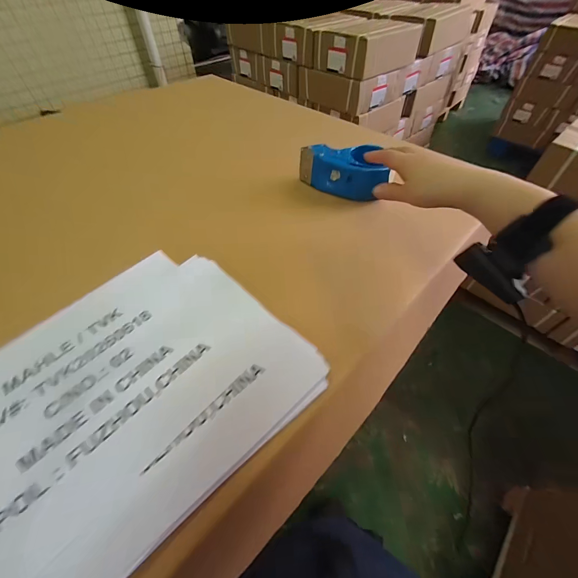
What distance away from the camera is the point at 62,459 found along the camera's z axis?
0.240 meters

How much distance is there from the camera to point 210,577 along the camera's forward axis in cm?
24.7

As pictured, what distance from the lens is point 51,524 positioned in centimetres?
21.3

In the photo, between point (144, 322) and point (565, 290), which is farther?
point (144, 322)

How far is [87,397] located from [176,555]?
0.155m

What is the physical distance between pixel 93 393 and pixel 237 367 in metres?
0.137

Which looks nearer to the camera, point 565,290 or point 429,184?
point 565,290

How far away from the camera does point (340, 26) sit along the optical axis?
1422 millimetres

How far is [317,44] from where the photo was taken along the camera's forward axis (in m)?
1.405

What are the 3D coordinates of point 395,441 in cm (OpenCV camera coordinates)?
(43.7, 62.7, 116.4)

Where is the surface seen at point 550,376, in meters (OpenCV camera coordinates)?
(1.065, 0.358, 1.150)

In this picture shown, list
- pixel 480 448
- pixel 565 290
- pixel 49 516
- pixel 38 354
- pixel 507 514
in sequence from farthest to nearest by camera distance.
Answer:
1. pixel 480 448
2. pixel 507 514
3. pixel 38 354
4. pixel 565 290
5. pixel 49 516

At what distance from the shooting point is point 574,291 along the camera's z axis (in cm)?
24.8

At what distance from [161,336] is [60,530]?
0.545 feet

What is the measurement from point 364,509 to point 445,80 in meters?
2.356

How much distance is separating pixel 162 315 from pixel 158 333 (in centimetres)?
2.4

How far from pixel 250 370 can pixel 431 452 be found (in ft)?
4.157

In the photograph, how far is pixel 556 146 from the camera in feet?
3.114

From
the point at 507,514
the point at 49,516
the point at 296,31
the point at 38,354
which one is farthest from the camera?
the point at 296,31

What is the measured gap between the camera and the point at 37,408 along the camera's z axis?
0.264 metres

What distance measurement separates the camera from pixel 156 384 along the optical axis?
0.279 metres

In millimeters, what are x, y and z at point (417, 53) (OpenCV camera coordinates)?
(685, -1256, 1508)

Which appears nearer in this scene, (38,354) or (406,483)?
(38,354)
